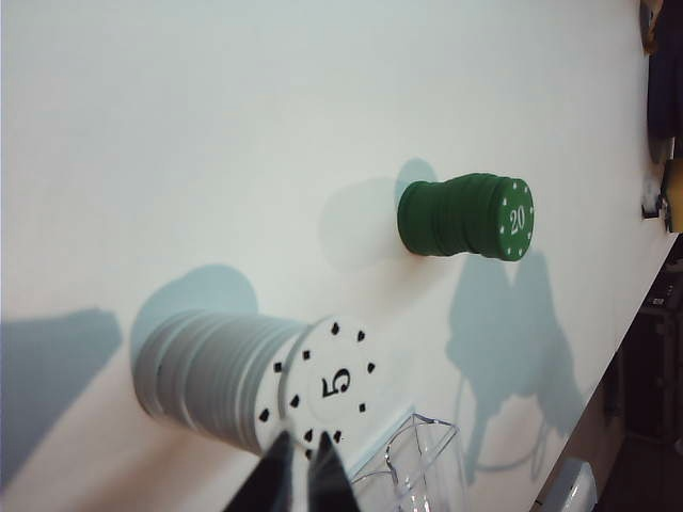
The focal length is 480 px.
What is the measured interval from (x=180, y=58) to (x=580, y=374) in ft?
1.637

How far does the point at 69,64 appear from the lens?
0.130 meters

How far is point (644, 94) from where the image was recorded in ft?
2.055

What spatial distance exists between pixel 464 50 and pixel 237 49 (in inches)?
6.40

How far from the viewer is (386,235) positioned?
24.1 cm

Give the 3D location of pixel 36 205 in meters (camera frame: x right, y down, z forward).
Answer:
(-0.082, -0.014, 0.127)

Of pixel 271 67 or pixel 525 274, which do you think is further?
pixel 525 274

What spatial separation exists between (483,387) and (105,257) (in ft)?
0.891

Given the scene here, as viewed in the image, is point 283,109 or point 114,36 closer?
point 114,36

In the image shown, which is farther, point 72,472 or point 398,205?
point 398,205

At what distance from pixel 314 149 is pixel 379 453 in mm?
157

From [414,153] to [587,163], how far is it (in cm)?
29.7

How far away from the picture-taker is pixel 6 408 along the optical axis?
0.125m

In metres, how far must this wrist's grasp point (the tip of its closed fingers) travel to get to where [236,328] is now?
0.053

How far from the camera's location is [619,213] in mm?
579

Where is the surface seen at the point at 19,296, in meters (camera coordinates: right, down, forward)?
(-0.085, 0.010, 0.125)

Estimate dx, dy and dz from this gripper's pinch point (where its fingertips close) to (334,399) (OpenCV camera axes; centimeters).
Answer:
(0.5, 0.4, 4.7)

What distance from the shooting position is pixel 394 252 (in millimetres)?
247

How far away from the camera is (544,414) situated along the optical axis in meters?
0.437

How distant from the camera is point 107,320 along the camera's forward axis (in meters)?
0.142

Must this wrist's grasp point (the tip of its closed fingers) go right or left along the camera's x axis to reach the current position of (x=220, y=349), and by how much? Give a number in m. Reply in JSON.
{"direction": "left", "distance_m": 0.027}

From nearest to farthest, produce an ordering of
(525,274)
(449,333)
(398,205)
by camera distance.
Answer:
(398,205)
(449,333)
(525,274)

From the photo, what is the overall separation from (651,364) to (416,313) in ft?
13.002

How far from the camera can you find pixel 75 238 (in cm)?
13.4

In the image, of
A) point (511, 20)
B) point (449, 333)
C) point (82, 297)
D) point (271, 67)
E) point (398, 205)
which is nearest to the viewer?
point (82, 297)

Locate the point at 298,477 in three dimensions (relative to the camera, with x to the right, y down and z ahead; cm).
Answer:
(-2.2, 9.5, 20.9)

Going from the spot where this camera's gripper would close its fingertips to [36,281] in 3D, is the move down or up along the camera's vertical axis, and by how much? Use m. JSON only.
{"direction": "up", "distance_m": 0.032}
